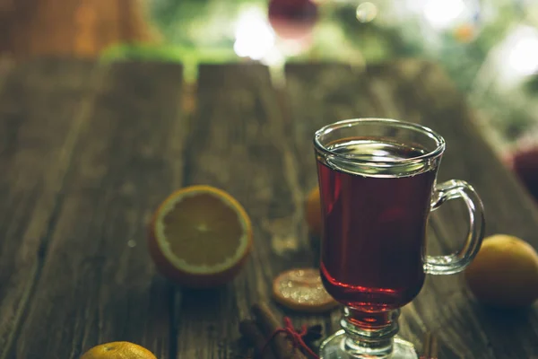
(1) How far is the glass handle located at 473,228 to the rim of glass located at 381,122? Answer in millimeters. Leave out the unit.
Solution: 84
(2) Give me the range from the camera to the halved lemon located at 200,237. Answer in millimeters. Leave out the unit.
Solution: 731
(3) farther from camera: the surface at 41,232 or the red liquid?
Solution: surface at 41,232
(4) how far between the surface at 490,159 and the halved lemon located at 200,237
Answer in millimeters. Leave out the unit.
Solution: 320
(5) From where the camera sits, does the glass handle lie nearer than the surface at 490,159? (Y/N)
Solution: Y
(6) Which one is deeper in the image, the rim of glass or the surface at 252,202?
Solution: surface at 252,202
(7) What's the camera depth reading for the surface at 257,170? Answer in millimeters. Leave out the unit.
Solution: 925
